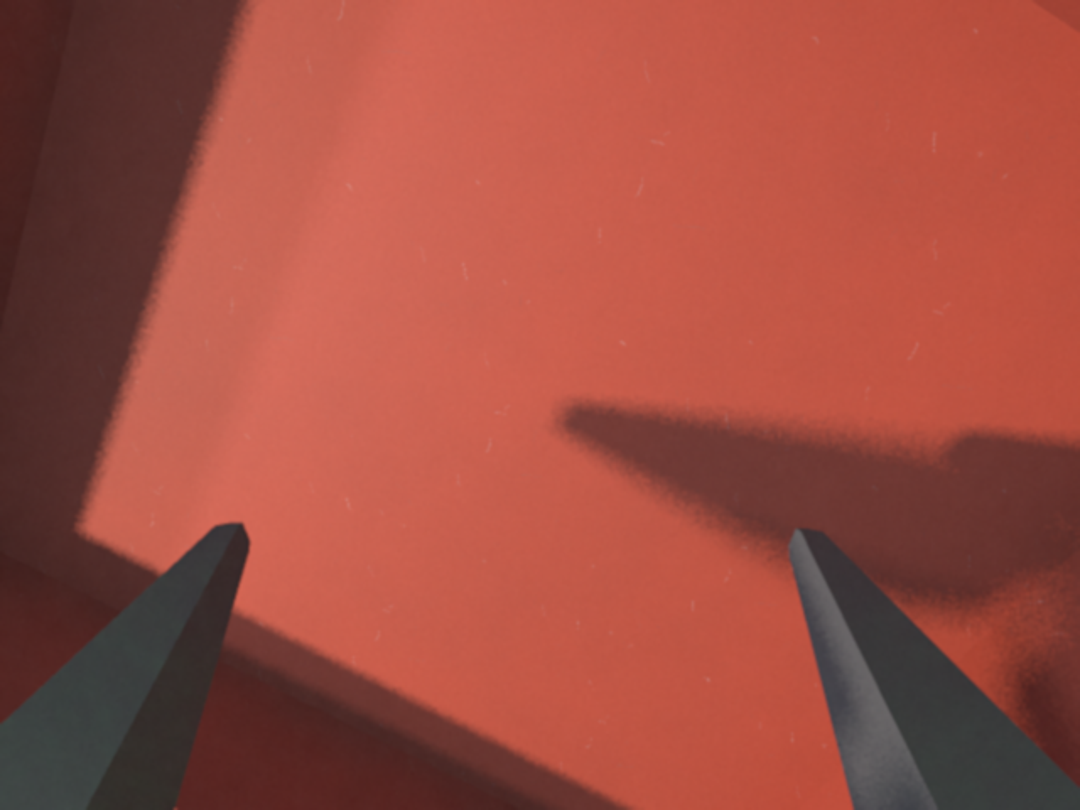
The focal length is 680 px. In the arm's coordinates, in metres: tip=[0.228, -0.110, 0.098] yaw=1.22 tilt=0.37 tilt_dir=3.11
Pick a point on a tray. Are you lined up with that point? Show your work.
Tray: pixel (542, 375)
Spot straight below the gripper: (547, 432)
Offset right in the image ≈ -0.001 m
Offset up in the image ≈ 0.014 m
Image right, in the arm's axes = (cos(yaw), sin(yaw)) = (cos(1.22), sin(1.22)) = (0.344, 0.939)
Image up, in the arm's axes = (-sin(yaw), cos(yaw)) = (-0.939, 0.344)
Move = offset right · image right + offset up · image up = -0.001 · (0.344, 0.939) + 0.014 · (-0.939, 0.344) = (-0.013, 0.004) m
Goal = tip + move = (0.228, -0.110) + (-0.013, 0.004) = (0.215, -0.106) m
Length of the move = √((-0.013)² + 0.004²) = 0.014 m
Lined up (within 0.02 m)? 0.014 < 0.02, so yes
